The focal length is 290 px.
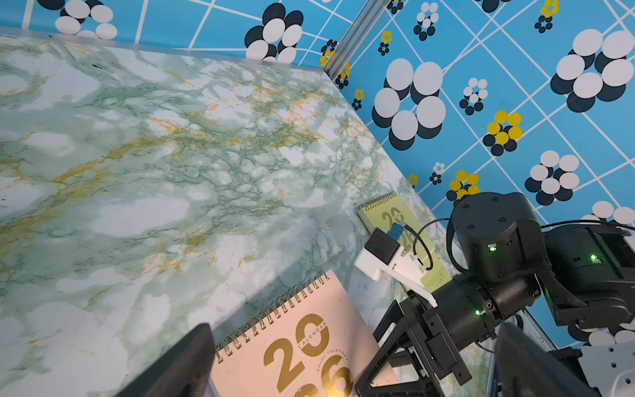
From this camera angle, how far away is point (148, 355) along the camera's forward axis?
0.883 ft

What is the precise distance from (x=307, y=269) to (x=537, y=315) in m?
0.655

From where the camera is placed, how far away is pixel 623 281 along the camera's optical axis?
21.9 centimetres

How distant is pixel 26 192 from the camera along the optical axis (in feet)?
0.928

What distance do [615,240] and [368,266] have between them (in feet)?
0.775

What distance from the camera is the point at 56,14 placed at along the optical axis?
39.6 cm

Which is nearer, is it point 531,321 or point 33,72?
point 33,72

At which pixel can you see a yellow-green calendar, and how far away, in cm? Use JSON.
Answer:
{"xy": [387, 209], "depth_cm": 57.6}

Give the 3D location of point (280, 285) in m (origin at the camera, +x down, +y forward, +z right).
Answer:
(0.098, 0.369, -0.042)

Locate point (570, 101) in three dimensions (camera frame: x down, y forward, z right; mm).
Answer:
(-189, 534, 532)

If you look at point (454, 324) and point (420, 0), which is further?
point (420, 0)

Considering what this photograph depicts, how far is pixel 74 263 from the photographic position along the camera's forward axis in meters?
0.274

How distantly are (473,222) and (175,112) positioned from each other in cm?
40.5

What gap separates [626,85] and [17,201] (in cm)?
89.2

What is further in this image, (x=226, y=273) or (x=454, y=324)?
(x=226, y=273)

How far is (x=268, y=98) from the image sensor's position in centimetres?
57.1

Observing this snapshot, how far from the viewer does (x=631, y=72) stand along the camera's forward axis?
0.464m

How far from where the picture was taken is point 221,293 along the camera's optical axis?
1.074ft
